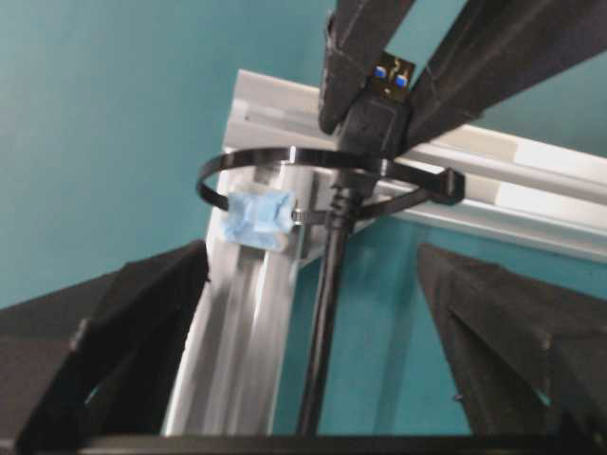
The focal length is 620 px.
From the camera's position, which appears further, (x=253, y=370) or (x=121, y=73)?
(x=121, y=73)

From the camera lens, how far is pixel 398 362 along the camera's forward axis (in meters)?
0.214

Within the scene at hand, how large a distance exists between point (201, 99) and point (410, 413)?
13.6 cm

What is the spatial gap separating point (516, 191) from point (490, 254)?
0.031 m

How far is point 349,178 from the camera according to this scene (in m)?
0.151

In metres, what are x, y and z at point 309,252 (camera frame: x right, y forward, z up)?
(0.003, 0.204, -0.006)

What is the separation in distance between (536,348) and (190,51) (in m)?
0.188

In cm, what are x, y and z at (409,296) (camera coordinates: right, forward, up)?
(3.9, 22.1, -2.2)

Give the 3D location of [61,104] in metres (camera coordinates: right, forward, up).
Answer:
(-0.086, 0.221, 0.047)

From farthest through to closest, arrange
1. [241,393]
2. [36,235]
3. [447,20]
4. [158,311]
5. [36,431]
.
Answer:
[447,20] → [36,235] → [241,393] → [158,311] → [36,431]

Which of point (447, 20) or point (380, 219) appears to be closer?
point (380, 219)

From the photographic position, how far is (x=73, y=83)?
0.224 meters

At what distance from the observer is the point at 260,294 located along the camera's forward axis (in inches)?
7.36

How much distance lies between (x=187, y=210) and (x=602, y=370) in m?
0.164

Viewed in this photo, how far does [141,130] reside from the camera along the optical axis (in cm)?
22.3

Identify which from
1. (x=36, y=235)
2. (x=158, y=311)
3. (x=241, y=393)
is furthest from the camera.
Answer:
(x=36, y=235)

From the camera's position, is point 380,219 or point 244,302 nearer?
point 244,302

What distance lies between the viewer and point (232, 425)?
179 millimetres

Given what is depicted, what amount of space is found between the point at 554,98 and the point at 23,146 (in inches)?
8.24

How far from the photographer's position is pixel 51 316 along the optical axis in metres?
0.087

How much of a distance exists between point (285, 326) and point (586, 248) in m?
0.113

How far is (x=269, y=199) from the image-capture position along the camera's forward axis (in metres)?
0.188

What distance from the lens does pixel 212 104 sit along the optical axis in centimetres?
23.1
